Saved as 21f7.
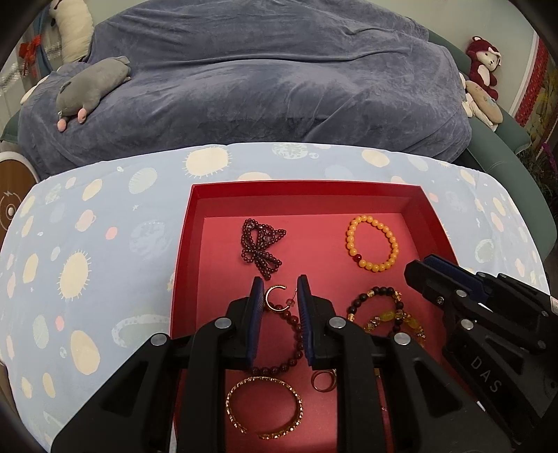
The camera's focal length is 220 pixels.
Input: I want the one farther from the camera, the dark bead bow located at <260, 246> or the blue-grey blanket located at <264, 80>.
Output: blue-grey blanket
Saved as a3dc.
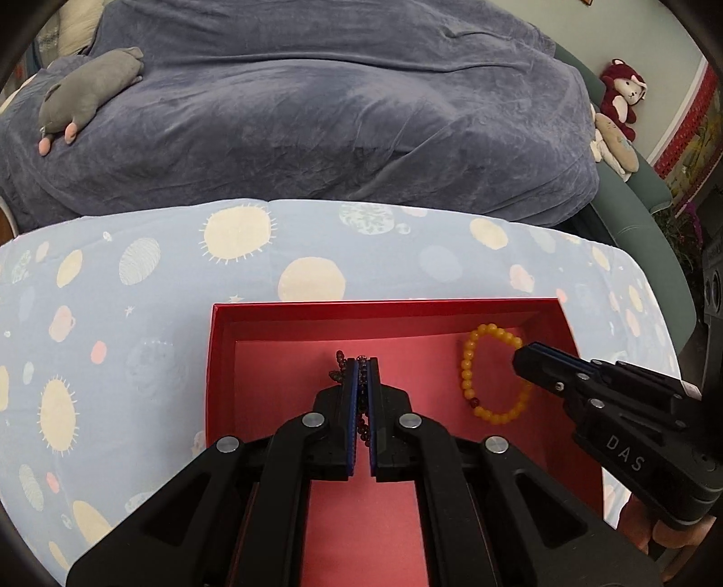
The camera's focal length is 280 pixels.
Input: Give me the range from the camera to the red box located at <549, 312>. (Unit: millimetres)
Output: 189
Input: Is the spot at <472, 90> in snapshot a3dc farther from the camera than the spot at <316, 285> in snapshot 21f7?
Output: Yes
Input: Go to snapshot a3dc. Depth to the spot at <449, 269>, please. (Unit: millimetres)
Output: 241
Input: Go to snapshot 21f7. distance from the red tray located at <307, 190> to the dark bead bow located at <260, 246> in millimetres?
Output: 68
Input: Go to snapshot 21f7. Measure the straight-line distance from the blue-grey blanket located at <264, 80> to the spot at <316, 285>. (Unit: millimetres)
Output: 683
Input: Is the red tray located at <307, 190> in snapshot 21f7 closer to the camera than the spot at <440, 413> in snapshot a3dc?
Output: No
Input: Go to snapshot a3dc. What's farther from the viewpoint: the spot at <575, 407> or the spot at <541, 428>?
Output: spot at <541, 428>
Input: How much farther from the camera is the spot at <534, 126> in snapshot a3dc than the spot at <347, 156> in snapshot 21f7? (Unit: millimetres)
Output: 392
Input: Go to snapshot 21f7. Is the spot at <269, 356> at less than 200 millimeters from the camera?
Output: Yes
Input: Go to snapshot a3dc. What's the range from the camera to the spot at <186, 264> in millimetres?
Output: 191
